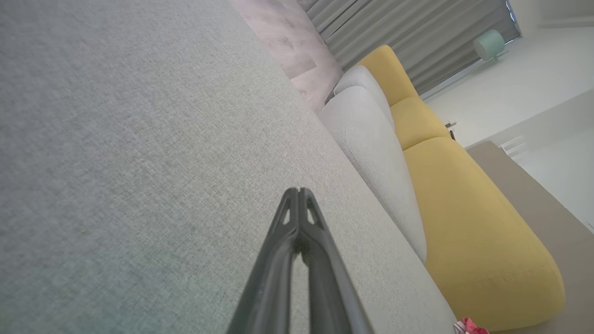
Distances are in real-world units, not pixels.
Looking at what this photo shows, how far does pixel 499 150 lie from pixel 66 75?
6.631ft

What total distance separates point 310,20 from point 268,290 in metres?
3.776

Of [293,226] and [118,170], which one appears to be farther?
[118,170]

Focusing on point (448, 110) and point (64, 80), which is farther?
point (448, 110)

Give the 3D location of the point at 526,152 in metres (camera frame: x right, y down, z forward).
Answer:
(1.655, -0.176, 1.563)

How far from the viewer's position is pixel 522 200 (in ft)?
3.648

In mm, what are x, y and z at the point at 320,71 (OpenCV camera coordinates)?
(232, -1033, 2206)

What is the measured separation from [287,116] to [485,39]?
3.324m

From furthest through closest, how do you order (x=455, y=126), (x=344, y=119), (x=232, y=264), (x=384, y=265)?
(x=455, y=126)
(x=344, y=119)
(x=384, y=265)
(x=232, y=264)

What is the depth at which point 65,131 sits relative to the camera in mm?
102

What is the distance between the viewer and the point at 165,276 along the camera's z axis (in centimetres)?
11.1

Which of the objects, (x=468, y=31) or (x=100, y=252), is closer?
(x=100, y=252)

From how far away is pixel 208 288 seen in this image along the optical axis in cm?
12.4

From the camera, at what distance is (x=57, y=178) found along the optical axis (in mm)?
93

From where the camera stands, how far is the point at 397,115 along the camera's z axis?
2231mm

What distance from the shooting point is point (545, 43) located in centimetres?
217.3

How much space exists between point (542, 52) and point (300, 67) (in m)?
2.451

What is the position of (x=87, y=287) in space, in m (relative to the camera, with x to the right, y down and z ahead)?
(-0.085, 0.045, 0.087)

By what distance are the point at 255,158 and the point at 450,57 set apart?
386.1 cm

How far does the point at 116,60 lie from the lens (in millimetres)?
140

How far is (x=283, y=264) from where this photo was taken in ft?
0.230

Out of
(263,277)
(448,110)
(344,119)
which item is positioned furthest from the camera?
(448,110)
